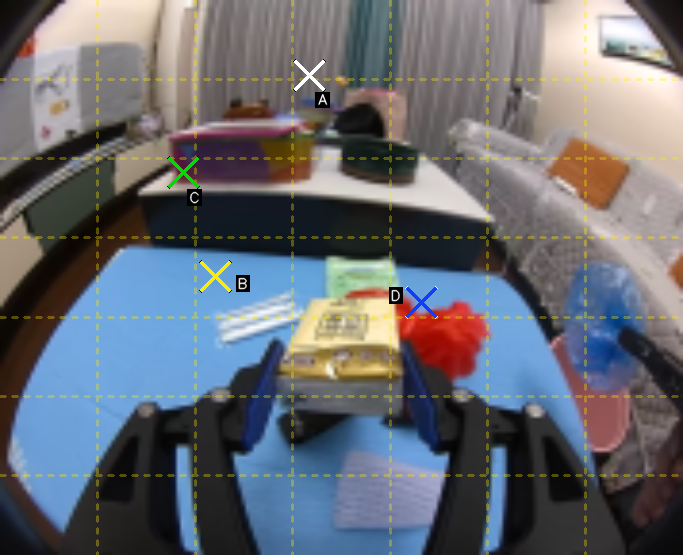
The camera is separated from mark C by 350 millimetres.
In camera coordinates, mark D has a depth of 337 millimetres.
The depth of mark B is 336 millimetres.
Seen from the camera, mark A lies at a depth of 1575 millimetres.
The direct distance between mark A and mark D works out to 2047 millimetres.
